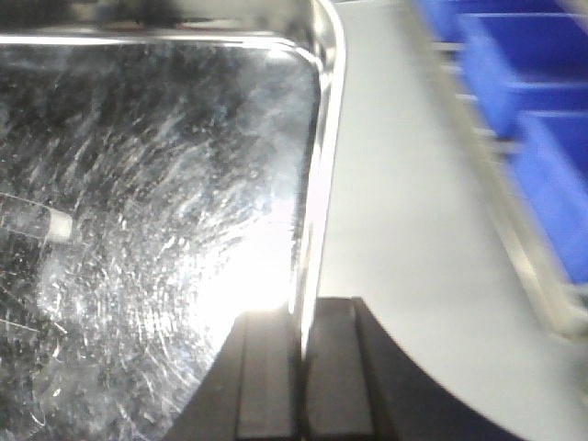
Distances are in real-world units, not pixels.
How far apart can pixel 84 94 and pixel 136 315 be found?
94mm

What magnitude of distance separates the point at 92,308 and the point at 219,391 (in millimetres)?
94

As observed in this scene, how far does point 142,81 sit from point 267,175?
6.6cm

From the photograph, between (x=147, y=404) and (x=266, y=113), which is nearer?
(x=147, y=404)

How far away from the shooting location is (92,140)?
0.175 metres

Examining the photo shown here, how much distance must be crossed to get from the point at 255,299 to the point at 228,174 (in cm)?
4.6

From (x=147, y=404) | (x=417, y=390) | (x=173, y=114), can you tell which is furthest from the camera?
(x=173, y=114)

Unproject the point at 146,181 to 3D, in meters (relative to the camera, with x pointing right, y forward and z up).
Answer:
(-0.053, 0.165, 0.009)

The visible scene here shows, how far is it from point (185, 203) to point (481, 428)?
120 mm

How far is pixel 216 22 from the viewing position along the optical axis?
0.632 ft

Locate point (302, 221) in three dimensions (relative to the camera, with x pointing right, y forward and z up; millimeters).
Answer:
(3, 160, -6)

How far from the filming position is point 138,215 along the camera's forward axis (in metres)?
0.161

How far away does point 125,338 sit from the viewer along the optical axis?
0.487ft

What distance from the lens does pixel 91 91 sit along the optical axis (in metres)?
0.185

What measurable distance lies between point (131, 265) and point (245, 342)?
80 mm

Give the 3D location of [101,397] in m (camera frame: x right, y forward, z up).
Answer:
(-0.060, 0.145, -0.061)

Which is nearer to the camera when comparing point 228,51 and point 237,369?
point 237,369

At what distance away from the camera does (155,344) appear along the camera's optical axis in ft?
0.482

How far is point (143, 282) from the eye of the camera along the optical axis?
152mm

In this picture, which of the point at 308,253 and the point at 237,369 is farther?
the point at 308,253

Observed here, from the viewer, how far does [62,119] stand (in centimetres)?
18.1

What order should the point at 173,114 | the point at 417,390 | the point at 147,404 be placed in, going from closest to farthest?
the point at 417,390 → the point at 147,404 → the point at 173,114

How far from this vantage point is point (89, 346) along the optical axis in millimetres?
149
